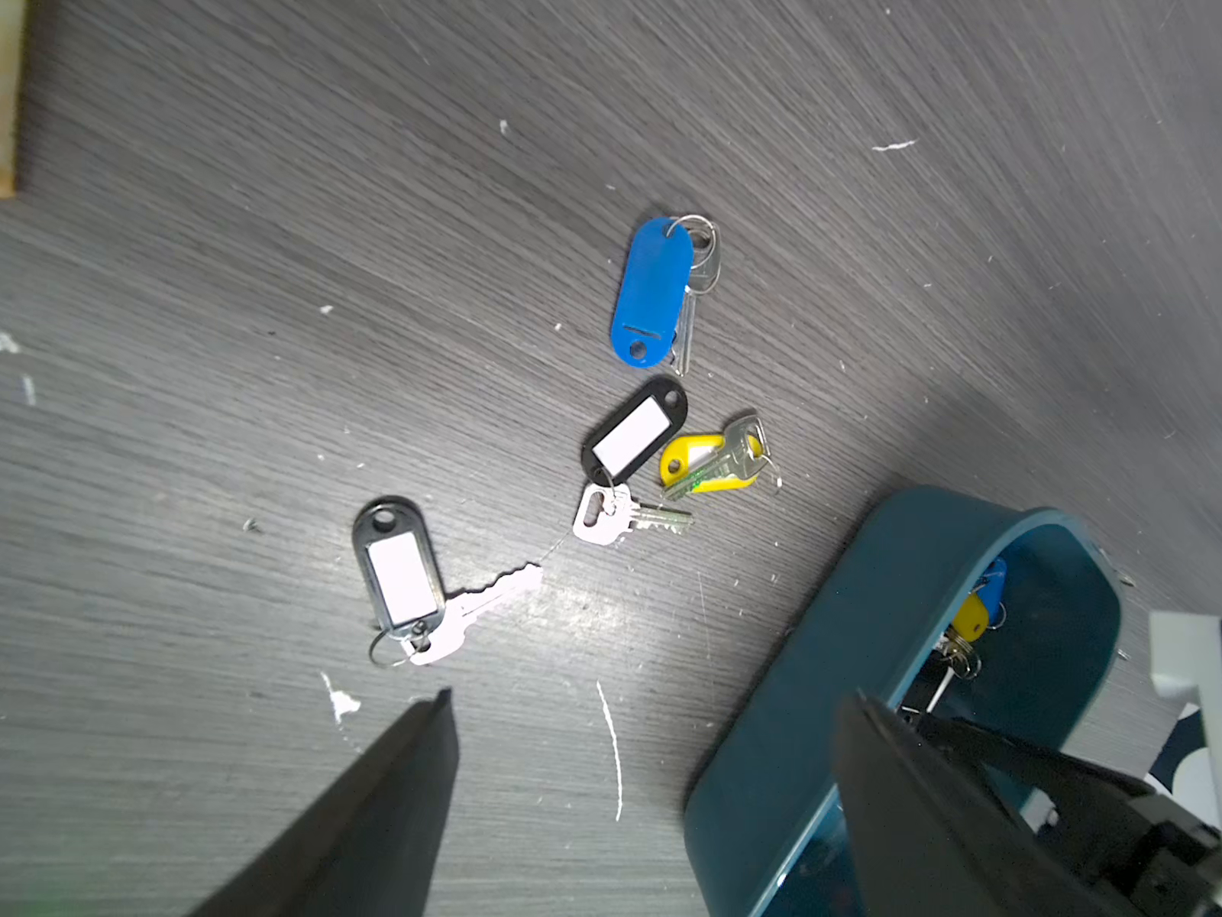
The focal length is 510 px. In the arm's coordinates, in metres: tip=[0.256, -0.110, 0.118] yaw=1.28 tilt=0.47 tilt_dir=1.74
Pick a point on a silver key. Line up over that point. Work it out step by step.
Silver key: at (609, 513)
Spot straight below the gripper: (512, 517)
Gap right in the picture ≈ 0.038 m
Gap up in the picture ≈ -0.003 m
Picture right, in the arm's axes = (cos(yaw), sin(yaw)) = (cos(1.28), sin(1.28)) = (0.287, 0.958)
Picture up, in the arm's axes = (-sin(yaw), cos(yaw)) = (-0.958, 0.287)
Move = gap right × picture right + gap up × picture up = 0.038 × (0.287, 0.958) + (-0.003) × (-0.958, 0.287) = (0.014, 0.036) m
Target = tip + move = (0.256, -0.110) + (0.014, 0.036) = (0.270, -0.074) m
Length of the move = √(0.014² + 0.036²) = 0.039 m
Lined up to begin with (within 0.02 m)? 0.039 ≥ 0.02, so no
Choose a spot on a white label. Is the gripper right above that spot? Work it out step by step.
White label: at (640, 428)
Spot straight below the gripper: (512, 517)
Gap right in the picture ≈ 0.050 m
Gap up in the picture ≈ 0.028 m
Picture right, in the arm's axes = (cos(yaw), sin(yaw)) = (cos(1.28), sin(1.28)) = (0.287, 0.958)
Picture up, in the arm's axes = (-sin(yaw), cos(yaw)) = (-0.958, 0.287)
Move = gap right × picture right + gap up × picture up = 0.050 × (0.287, 0.958) + 0.028 × (-0.958, 0.287) = (-0.012, 0.056) m
Target = tip + move = (0.256, -0.110) + (-0.012, 0.056) = (0.244, -0.054) m
Length of the move = √((-0.012)² + 0.056²) = 0.057 m
Lined up (within 0.02 m)? 0.057 ≥ 0.02, so no
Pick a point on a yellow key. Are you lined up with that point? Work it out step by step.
Yellow key: at (686, 450)
Spot straight below the gripper: (512, 517)
Gap right in the picture ≈ 0.071 m
Gap up in the picture ≈ 0.017 m
Picture right, in the arm's axes = (cos(yaw), sin(yaw)) = (cos(1.28), sin(1.28)) = (0.287, 0.958)
Picture up, in the arm's axes = (-sin(yaw), cos(yaw)) = (-0.958, 0.287)
Move = gap right × picture right + gap up × picture up = 0.071 × (0.287, 0.958) + 0.017 × (-0.958, 0.287) = (0.004, 0.073) m
Target = tip + move = (0.256, -0.110) + (0.004, 0.073) = (0.260, -0.037) m
Length of the move = √(0.004² + 0.073²) = 0.073 m
Lined up (within 0.02 m)? 0.073 ≥ 0.02, so no
